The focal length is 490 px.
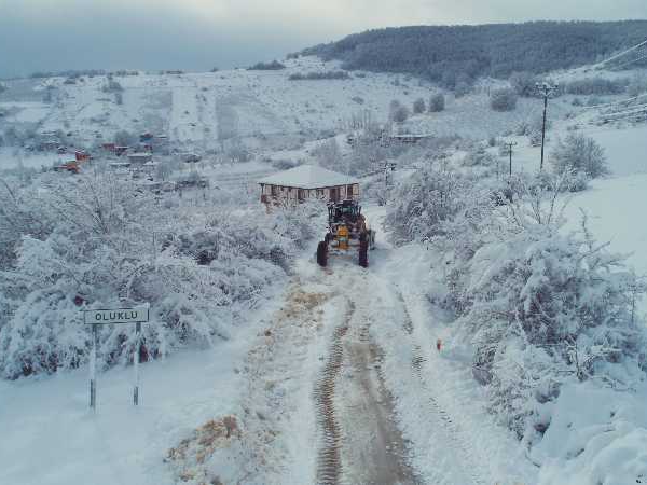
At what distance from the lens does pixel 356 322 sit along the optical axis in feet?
45.4

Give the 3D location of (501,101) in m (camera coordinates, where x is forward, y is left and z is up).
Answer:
(75.51, -27.91, 21.99)

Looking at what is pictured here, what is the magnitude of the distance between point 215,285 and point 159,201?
306 centimetres

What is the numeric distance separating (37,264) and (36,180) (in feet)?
19.3

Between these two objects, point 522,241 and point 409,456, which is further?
point 522,241

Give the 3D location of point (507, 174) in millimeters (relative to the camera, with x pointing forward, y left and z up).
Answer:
(34179, -13023, 4849)

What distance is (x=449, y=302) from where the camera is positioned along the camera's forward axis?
562 inches

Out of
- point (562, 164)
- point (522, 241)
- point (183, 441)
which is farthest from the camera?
point (562, 164)

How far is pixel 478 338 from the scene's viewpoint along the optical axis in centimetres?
987

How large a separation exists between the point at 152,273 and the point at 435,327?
291 inches

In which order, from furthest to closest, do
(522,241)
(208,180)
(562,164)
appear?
(208,180), (562,164), (522,241)

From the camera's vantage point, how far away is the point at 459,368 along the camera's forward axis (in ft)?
35.4

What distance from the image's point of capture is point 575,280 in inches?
357

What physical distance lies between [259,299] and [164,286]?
3.92 m

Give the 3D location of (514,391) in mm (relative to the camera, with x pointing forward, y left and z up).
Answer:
(8216, -3261, -2541)

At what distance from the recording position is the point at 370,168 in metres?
59.0

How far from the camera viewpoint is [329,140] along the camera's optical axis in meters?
70.8

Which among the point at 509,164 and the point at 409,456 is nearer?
the point at 409,456

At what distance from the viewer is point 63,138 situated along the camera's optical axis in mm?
72572

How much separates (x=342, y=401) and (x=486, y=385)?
9.57 ft

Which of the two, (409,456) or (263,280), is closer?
(409,456)

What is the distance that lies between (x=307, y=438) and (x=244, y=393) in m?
1.58

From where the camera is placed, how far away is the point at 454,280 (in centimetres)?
1400
